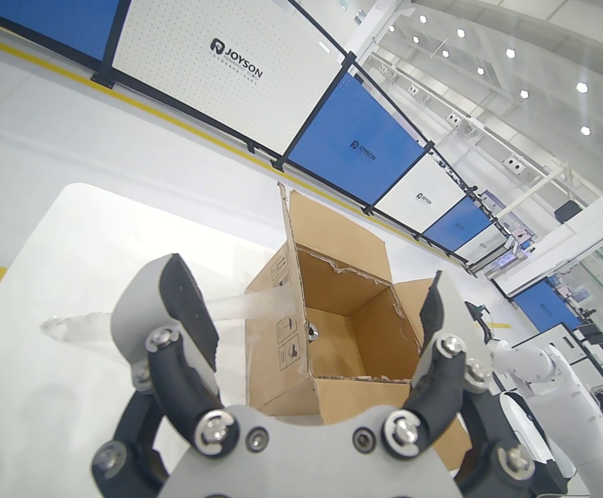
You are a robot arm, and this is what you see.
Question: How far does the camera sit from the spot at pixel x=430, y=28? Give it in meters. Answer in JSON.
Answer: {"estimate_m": 5.053}

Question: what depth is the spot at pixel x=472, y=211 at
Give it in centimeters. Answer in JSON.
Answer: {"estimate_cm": 388.5}

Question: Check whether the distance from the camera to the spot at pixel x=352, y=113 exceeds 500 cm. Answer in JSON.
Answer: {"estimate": false}

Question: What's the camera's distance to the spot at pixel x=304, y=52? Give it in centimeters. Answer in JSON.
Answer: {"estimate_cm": 199.1}

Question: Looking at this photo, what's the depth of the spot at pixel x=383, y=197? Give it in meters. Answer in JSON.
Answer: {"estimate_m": 3.343}

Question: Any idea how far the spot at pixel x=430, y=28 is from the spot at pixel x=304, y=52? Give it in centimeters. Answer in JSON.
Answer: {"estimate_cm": 504.2}

